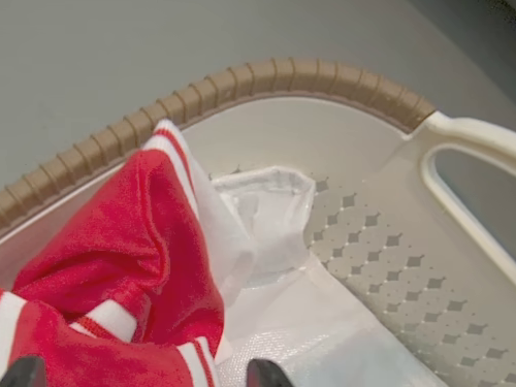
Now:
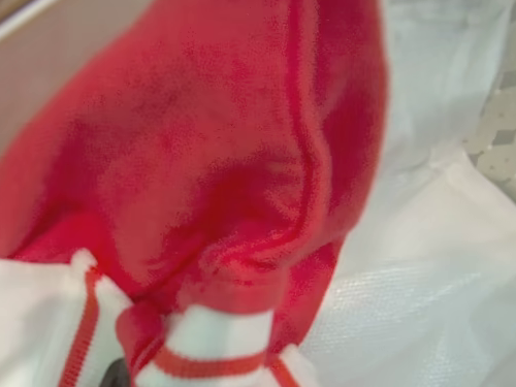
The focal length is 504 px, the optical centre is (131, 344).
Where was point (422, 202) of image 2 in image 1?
[292, 289]
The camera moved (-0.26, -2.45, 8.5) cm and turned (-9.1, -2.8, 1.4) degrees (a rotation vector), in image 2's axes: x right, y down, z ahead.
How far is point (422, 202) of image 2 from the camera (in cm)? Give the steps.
Match in image 1: (292, 289)
Lens distortion: small
Corrected for the turn = (292, 289) rotated by (9.1, 2.8, -1.4) degrees = (323, 200)
Parallax in x = 323 - 422 = -99 px
Pixels from centre = 323 - 131 = 192 px
Depth = (focal length × move right - pixels from centre × move ahead) / parallax = (504 × (-0.26) - 192 × 8.5) / (-99) = (-131.04 - 1632) / (-99) = -1763.04 / (-99) = 17.8 cm
